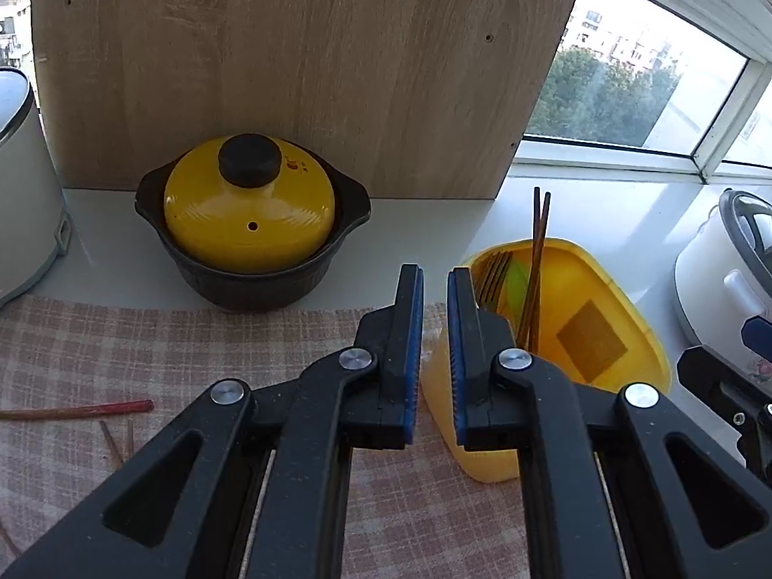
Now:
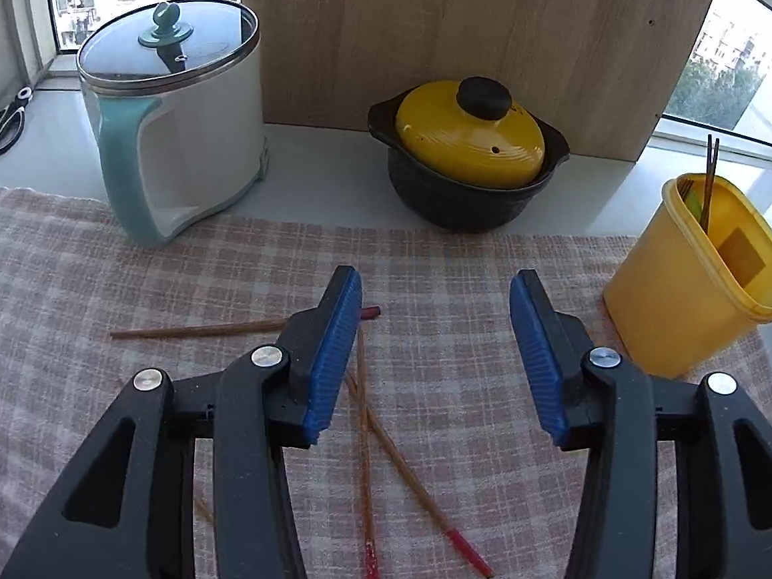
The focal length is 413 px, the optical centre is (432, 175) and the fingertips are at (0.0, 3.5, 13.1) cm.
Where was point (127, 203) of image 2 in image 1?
out of view
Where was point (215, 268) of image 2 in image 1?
[19, 352]
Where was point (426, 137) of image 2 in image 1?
[185, 216]
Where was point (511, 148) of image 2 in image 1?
[296, 213]
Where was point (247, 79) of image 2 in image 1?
[26, 158]
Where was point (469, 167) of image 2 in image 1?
[228, 248]
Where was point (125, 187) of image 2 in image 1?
out of view
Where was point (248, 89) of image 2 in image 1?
[29, 167]
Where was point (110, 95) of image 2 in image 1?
out of view
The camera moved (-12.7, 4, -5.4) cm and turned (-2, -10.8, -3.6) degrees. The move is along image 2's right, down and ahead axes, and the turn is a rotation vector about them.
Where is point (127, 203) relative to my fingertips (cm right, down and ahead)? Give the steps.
In image 1: out of view, so can't triangulate
Estimated depth ≈ 22.6 cm
Right of the camera ≈ -20.9 cm
Down from the camera ≈ 1.9 cm
From the fingertips = (right, down, depth) - fingertips = (-20.9, 1.9, 22.6) - (0.0, 3.5, 13.1) = (-20.9, -1.6, 9.5) cm
Between the fingers? no
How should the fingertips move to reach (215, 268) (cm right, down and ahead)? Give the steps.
In image 1: (19, 352)
Lens distortion: too large to triangulate
Estimated depth ≈ 29.9 cm
Right of the camera ≈ -17.9 cm
Down from the camera ≈ 7.6 cm
From the fingertips = (right, down, depth) - fingertips = (-17.9, 7.6, 29.9) - (0.0, 3.5, 13.1) = (-17.9, 4.1, 16.8) cm
Between the fingers? no
